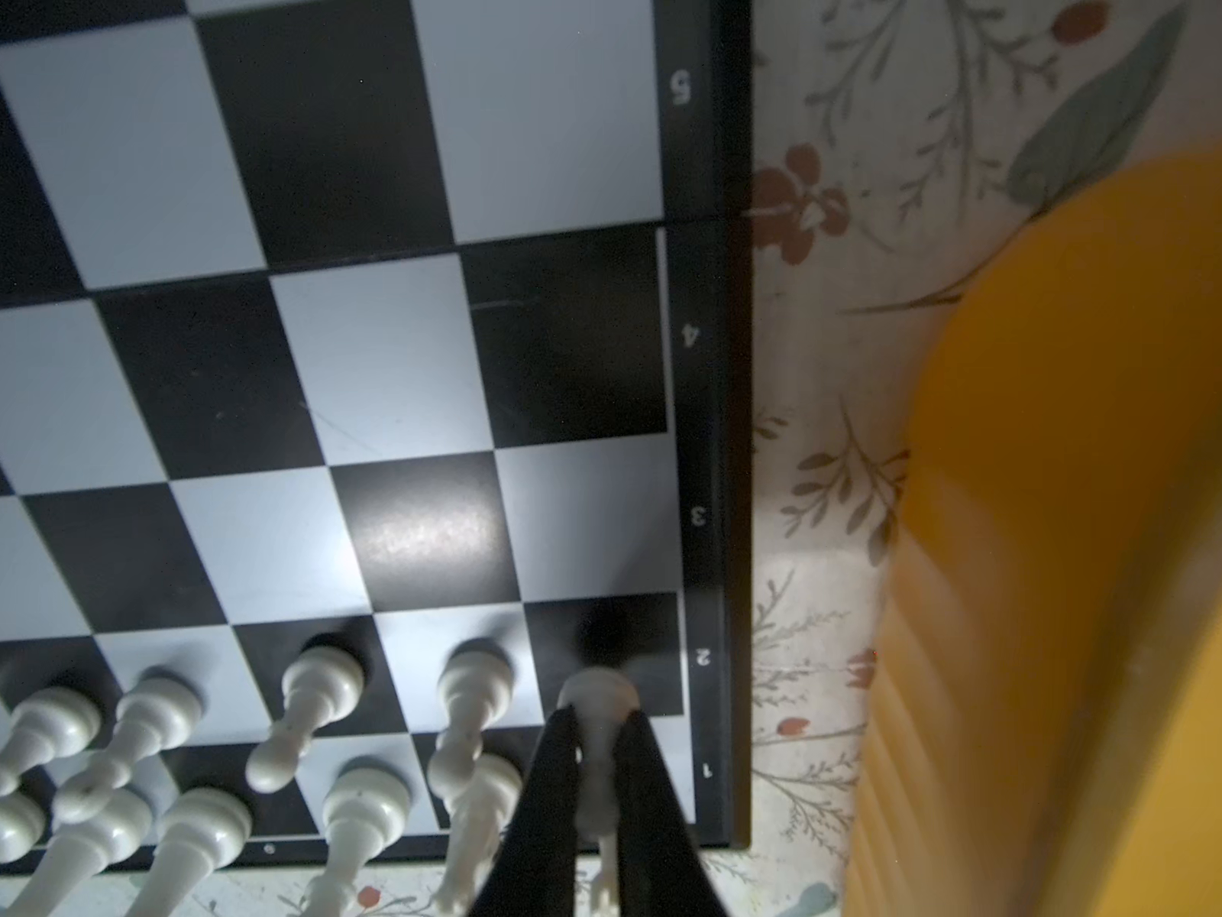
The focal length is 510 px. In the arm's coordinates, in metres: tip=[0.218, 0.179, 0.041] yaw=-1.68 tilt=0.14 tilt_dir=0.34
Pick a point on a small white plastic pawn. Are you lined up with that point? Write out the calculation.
Small white plastic pawn: pixel (598, 689)
Going straight down, the gripper lands at: (602, 668)
Error right in the image ≈ 0.000 m
Error up in the image ≈ 0.009 m (measured in the arm's xy plane; from this camera angle, the point appears below the landing spot)
Image right, in the arm's axes = (cos(yaw), sin(yaw)) = (cos(-1.68), sin(-1.68)) = (-0.109, -0.994)
Image up, in the arm's axes = (-sin(yaw), cos(yaw)) = (0.994, -0.109)
Move = error right · image right + error up · image up = 0.000 · (-0.109, -0.994) + 0.009 · (0.994, -0.109) = (0.009, -0.001) m
Target = tip + move = (0.218, 0.179) + (0.009, -0.001) = (0.227, 0.178) m
Distance to move = √(0.009² + (-0.001)²) = 0.009 m
Lined up (within 0.02 m)? 0.009 < 0.02, so yes
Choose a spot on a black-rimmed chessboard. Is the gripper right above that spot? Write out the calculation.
Black-rimmed chessboard: pixel (712, 317)
Going straight down, the gripper lands at: (602, 668)
Error right in the image ≈ 0.018 m
Error up in the image ≈ 0.069 m
Image right, in the arm's axes = (cos(yaw), sin(yaw)) = (cos(-1.68), sin(-1.68)) = (-0.109, -0.994)
Image up, in the arm's axes = (-sin(yaw), cos(yaw)) = (0.994, -0.109)
Move = error right · image right + error up · image up = 0.018 · (-0.109, -0.994) + 0.069 · (0.994, -0.109) = (0.067, -0.025) m
Target = tip + move = (0.218, 0.179) + (0.067, -0.025) = (0.285, 0.154) m
Distance to move = √(0.067² + (-0.025)²) = 0.072 m
Lined up (within 0.02 m)? 0.072 ≥ 0.02, so no
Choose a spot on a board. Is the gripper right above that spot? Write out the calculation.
Board: pixel (720, 396)
Going straight down, the gripper lands at: (602, 668)
Error right in the image ≈ 0.020 m
Error up in the image ≈ 0.058 m
Image right, in the arm's axes = (cos(yaw), sin(yaw)) = (cos(-1.68), sin(-1.68)) = (-0.109, -0.994)
Image up, in the arm's axes = (-sin(yaw), cos(yaw)) = (0.994, -0.109)
Move = error right · image right + error up · image up = 0.020 · (-0.109, -0.994) + 0.058 · (0.994, -0.109) = (0.055, -0.026) m
Target = tip + move = (0.218, 0.179) + (0.055, -0.026) = (0.273, 0.153) m
Distance to move = √(0.055² + (-0.026)²) = 0.061 m
Lined up (within 0.02 m)? 0.061 ≥ 0.02, so no
